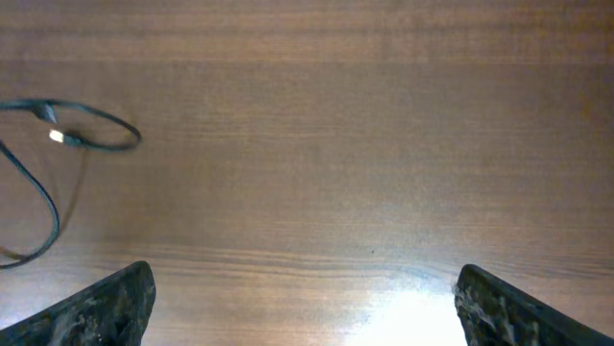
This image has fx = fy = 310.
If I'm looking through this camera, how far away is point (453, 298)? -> approx. 0.401 m
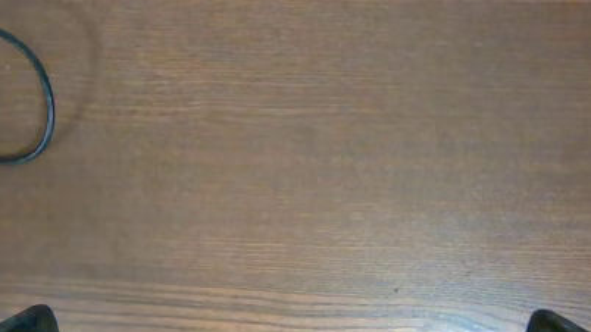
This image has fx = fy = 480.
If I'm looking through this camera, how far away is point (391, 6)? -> approx. 0.401 m
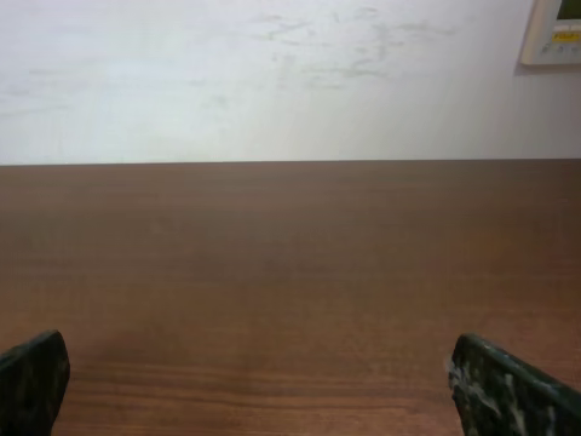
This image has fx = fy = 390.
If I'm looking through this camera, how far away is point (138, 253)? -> approx. 0.415 m
